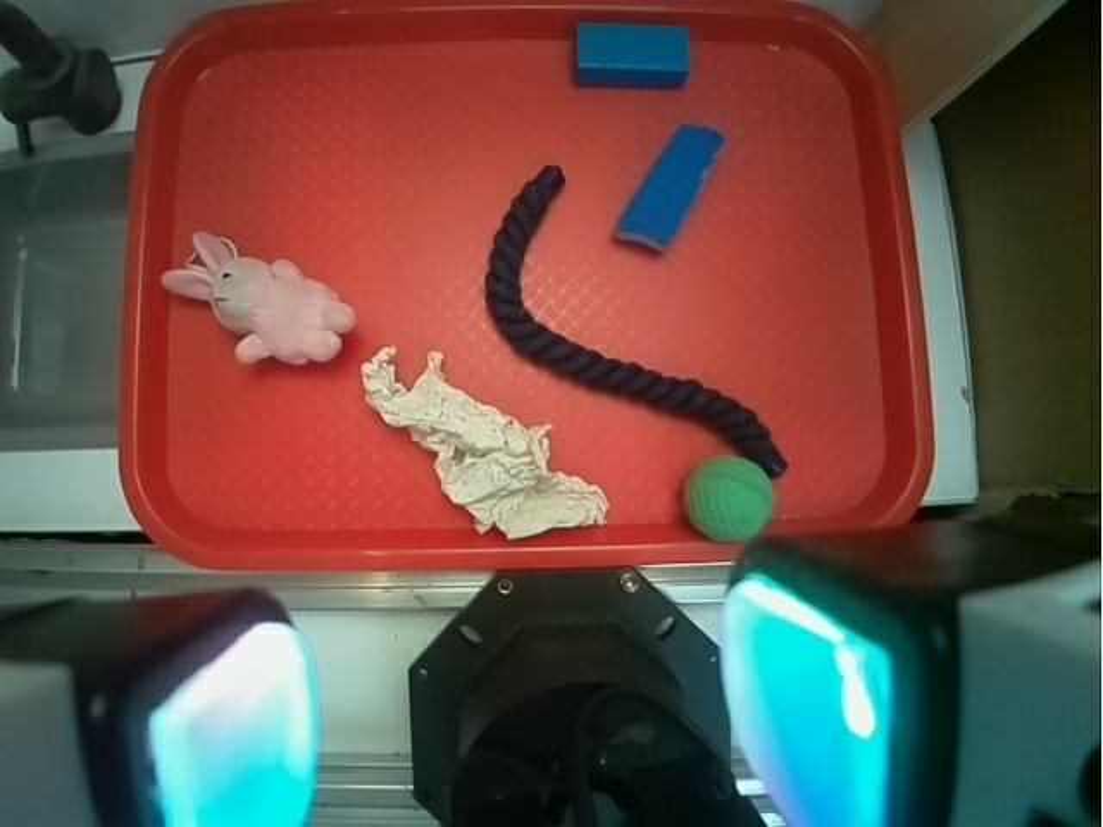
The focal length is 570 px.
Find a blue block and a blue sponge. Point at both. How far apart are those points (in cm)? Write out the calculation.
Blue block: pixel (633, 54), depth ~ 29.1 cm
Blue sponge: pixel (671, 188), depth ~ 27.9 cm
Offset across the image ~ 8.0 cm
Depth offset = 29.1 - 27.9 = 1.2 cm
Total distance = sqrt(offset across the image**2 + depth offset**2) = sqrt(8.0**2 + 1.2**2) = 8.1 cm
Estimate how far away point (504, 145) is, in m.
0.296
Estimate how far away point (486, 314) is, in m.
0.289
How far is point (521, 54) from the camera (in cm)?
30.1
